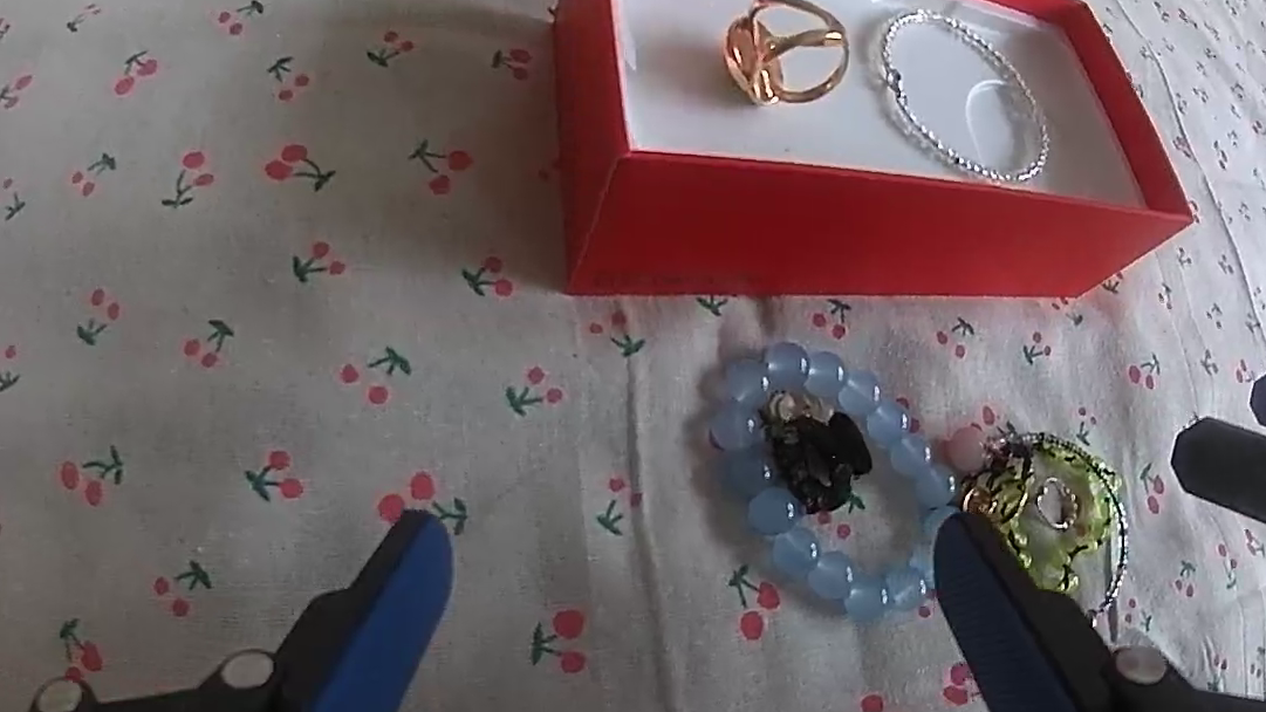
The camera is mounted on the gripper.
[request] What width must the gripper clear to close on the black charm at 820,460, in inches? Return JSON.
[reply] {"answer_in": 0.9}
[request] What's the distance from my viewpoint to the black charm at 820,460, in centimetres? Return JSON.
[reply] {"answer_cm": 17.1}
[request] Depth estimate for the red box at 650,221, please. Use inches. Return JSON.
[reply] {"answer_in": 5.7}
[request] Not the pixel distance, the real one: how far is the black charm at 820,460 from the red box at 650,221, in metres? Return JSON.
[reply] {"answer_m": 0.072}
